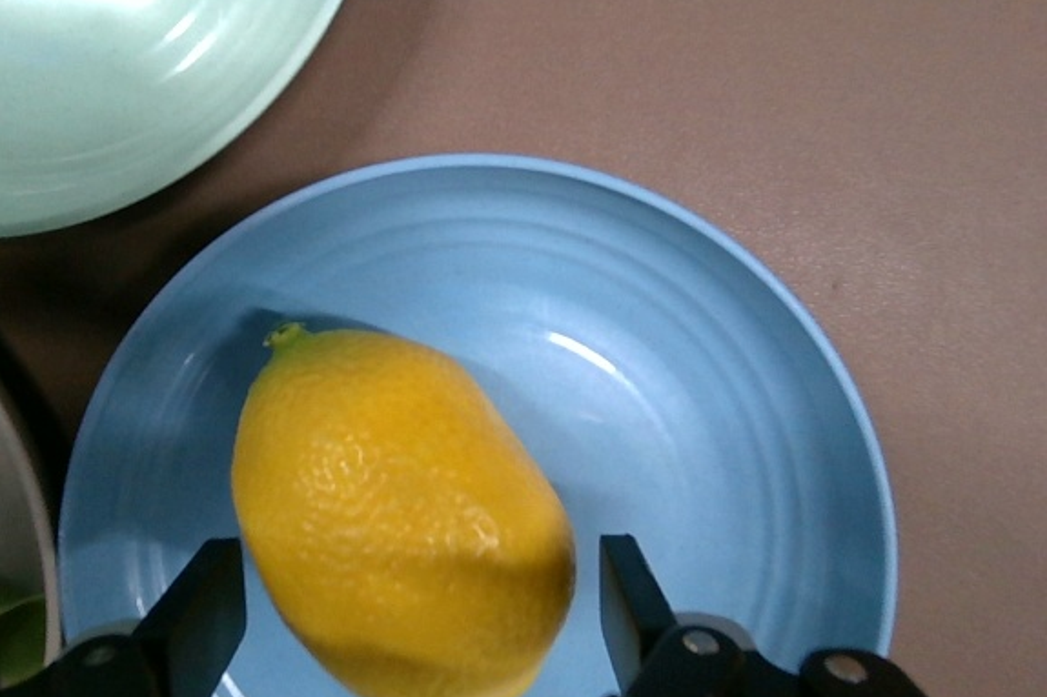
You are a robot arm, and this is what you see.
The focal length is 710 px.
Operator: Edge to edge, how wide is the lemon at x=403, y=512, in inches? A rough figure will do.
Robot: 2 inches.
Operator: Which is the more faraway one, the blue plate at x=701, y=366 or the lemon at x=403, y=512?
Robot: The blue plate.
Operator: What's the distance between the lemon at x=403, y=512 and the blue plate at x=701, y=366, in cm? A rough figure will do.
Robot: 8 centimeters.
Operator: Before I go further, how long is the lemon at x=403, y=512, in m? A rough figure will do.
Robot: 0.08 meters.
